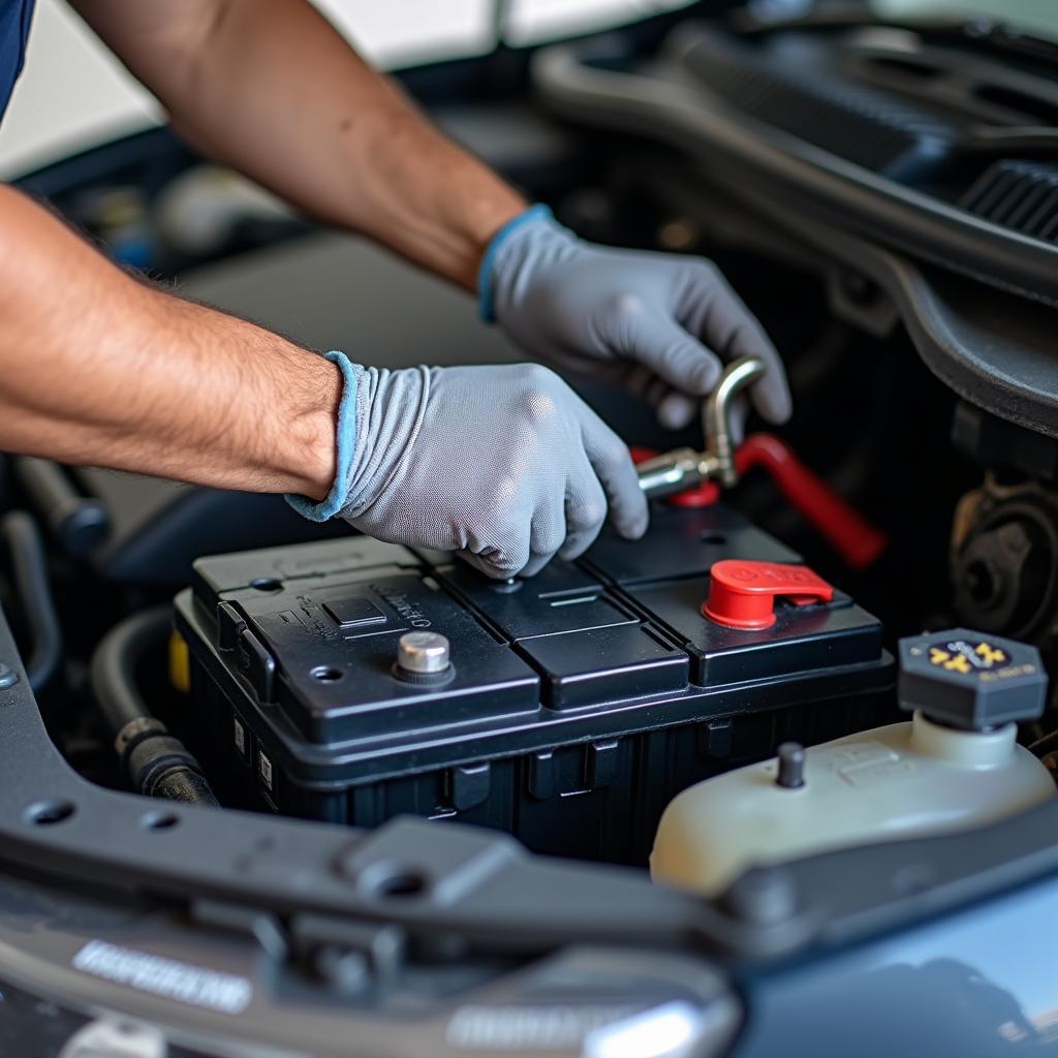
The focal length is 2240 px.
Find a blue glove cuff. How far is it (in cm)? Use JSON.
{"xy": [343, 446], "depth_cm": 85.6}
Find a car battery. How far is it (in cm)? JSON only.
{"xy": [515, 679], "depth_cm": 81.4}
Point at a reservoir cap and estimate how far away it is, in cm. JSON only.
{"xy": [971, 678], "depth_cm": 76.6}
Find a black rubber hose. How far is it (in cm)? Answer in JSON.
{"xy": [134, 717], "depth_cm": 91.7}
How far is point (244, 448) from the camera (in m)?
0.833
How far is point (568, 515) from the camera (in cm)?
90.5
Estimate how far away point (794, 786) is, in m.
0.776
